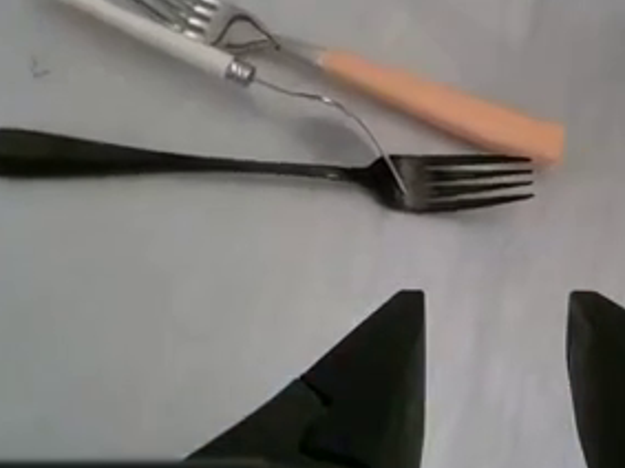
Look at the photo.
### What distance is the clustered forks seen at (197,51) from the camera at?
Its depth is about 29.2 cm.

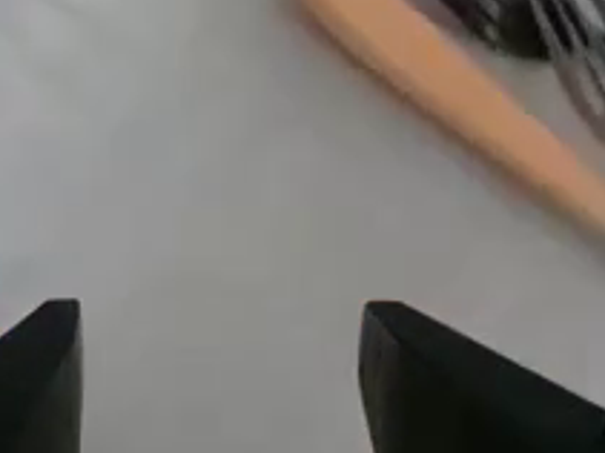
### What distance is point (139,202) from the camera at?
Its depth is about 23.2 cm.

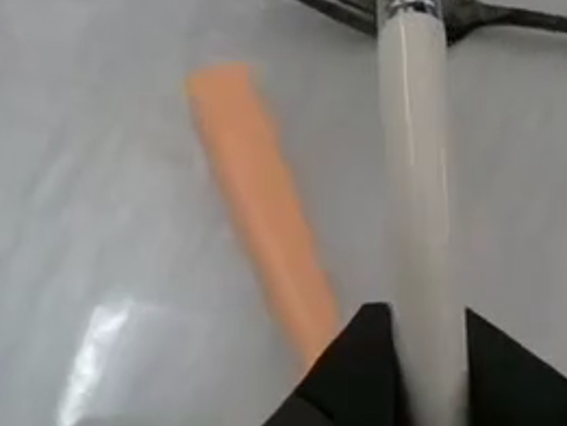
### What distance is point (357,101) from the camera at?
Its depth is about 22.2 cm.

